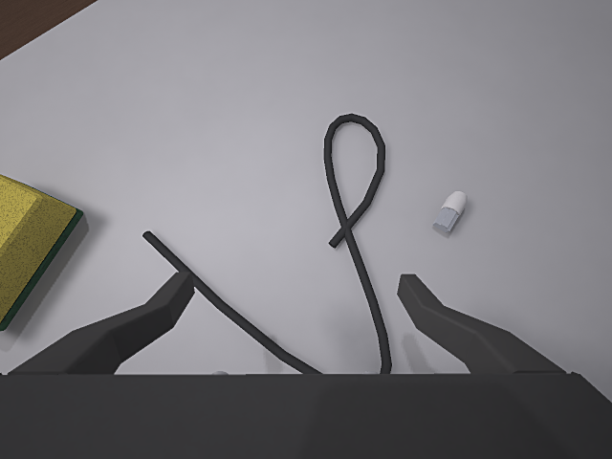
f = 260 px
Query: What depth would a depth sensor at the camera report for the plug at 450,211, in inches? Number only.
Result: 7.8
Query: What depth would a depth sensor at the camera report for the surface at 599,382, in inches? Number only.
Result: 7.0
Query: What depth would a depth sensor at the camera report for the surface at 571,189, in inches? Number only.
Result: 8.4
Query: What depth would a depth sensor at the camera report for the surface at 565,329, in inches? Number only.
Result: 7.4
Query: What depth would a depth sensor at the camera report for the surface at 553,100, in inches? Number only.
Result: 9.2
